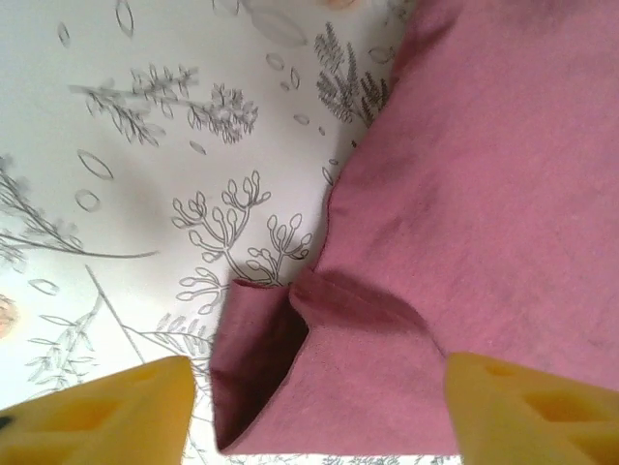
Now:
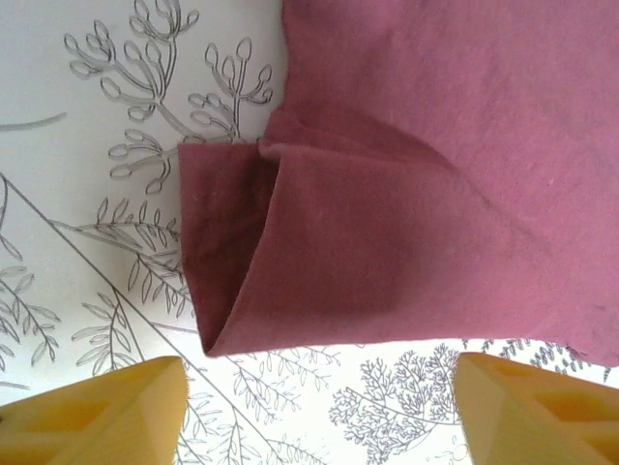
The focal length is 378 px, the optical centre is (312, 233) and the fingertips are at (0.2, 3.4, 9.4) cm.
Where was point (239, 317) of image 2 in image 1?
[252, 433]
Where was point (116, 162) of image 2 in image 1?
[183, 289]
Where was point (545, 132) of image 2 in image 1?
[493, 304]
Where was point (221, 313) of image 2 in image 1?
[234, 415]
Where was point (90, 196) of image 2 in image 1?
[157, 311]
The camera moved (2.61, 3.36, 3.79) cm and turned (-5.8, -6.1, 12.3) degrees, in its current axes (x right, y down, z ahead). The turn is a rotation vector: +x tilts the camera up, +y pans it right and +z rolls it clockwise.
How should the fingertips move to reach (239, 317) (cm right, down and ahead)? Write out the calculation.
In image 1: (252, 433)
Lens distortion: small
With the camera's turn undone = (252, 433) rotated by (5.8, 6.1, -12.3) degrees = (332, 389)
Disparity in x = 332 - 239 = 93 px
Pixels from centre = 332 - 312 = 20 px
Depth = (focal length × move right - pixels from centre × move ahead) / disparity = (378 × 2.61 - 20 × 3.79) / 93 = (986.58 - 75.8) / 93 = 910.78 / 93 = 9.8 cm
Right of the camera = (x - centre x) × depth / focal length = (239 - 312) × 9.8 / 378 = -1.9 cm
Down from the camera = (y - centre y) × depth / focal length = (317 - 233) × 9.8 / 378 = 2.2 cm
Offset = (right, down, depth) - fingertips = (-1.9, 2.2, 9.8) - (0.2, 3.4, 9.4) = (-2.1, -1.2, 0.4) cm
Between the fingers? maybe
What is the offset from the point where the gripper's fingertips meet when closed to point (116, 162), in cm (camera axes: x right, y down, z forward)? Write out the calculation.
In image 1: (183, 289)
Lens distortion: small
With the camera's turn undone = (183, 289) rotated by (5.8, 6.1, -12.3) degrees = (238, 270)
Disparity in x = 238 - 116 = 122 px
Pixels from centre = 238 - 312 = -74 px
Depth = (focal length × move right - pixels from centre × move ahead) / disparity = (378 × 2.61 - (-74) × 3.79) / 122 = (986.58 - (-280.46)) / 122 = 1267.04 / 122 = 10.4 cm
Right of the camera = (x - centre x) × depth / focal length = (116 - 312) × 10.4 / 378 = -5.4 cm
Down from the camera = (y - centre y) × depth / focal length = (162 - 233) × 10.4 / 378 = -2.0 cm
Offset = (right, down, depth) - fingertips = (-5.4, -2.0, 10.4) - (0.2, 3.4, 9.4) = (-5.6, -5.4, 1.0) cm
Between the fingers? no
